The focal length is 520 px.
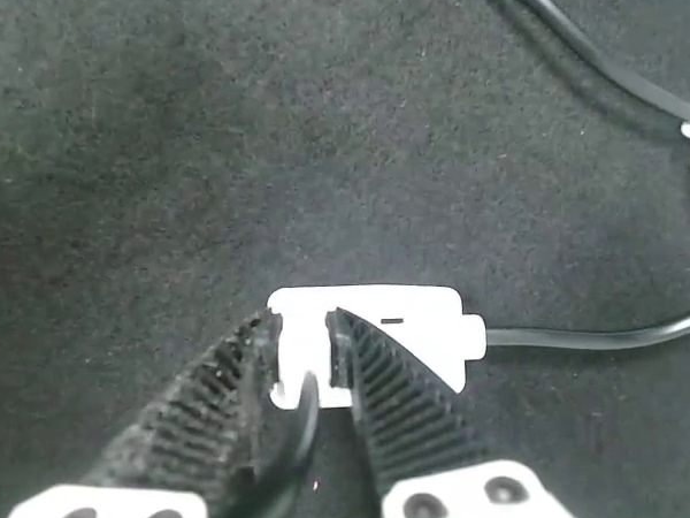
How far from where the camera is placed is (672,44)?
5.87 inches

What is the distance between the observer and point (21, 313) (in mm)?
133

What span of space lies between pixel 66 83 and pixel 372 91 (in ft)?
0.256

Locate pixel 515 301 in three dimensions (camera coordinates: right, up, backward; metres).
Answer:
(0.048, -0.012, -0.148)

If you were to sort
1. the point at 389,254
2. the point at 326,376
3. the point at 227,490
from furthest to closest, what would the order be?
the point at 389,254 → the point at 326,376 → the point at 227,490

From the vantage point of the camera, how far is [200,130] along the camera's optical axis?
0.447 ft

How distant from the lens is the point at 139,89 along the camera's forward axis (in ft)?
0.439

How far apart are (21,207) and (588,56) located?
15.6 cm

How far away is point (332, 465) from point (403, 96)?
0.103 meters

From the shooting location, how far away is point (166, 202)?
13.6cm

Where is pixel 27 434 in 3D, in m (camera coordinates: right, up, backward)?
(-0.082, -0.045, -0.135)

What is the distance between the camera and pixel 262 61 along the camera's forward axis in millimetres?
137

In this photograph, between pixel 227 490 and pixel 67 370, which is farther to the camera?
pixel 67 370

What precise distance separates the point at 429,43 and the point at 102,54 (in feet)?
0.279

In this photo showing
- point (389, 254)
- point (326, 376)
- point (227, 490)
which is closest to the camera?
point (227, 490)

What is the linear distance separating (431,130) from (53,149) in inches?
3.87

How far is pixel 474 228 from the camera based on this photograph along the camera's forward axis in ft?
0.479

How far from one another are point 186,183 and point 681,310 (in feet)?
0.475

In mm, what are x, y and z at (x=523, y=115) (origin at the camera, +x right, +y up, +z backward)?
(50, 40, -145)

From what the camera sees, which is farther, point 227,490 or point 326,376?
point 326,376

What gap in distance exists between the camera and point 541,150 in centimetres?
14.6

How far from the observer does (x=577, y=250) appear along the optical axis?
0.489ft
